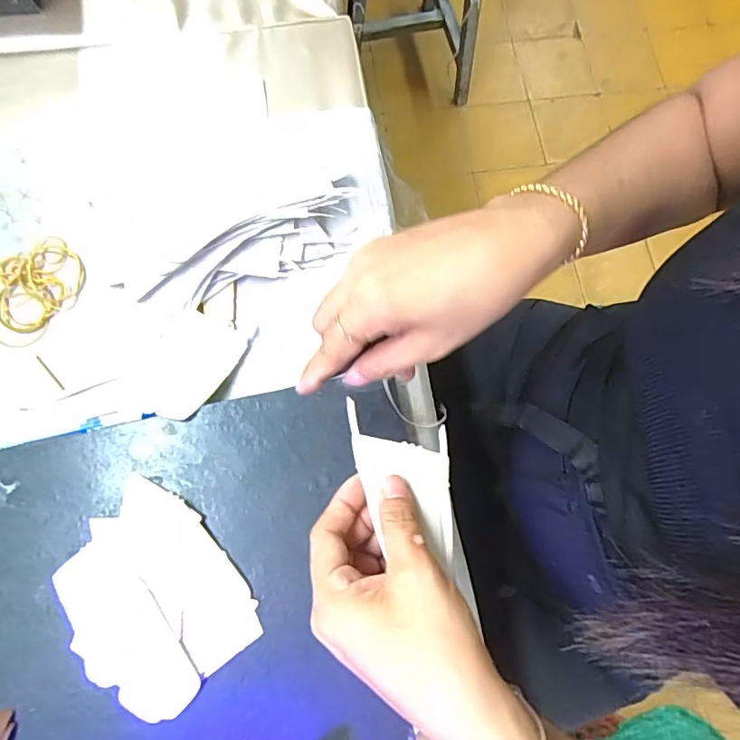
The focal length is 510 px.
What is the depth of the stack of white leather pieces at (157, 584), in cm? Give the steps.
Edge pixels: (91, 518), (230, 661)
True size ≈ 12.9 cm
Size in pixels = √((230 - 91)² + (661 - 518)²) = 199 px
Distance = focal length × true size / size in pixels = 510 × 12.9 / 199 = 33.1 cm
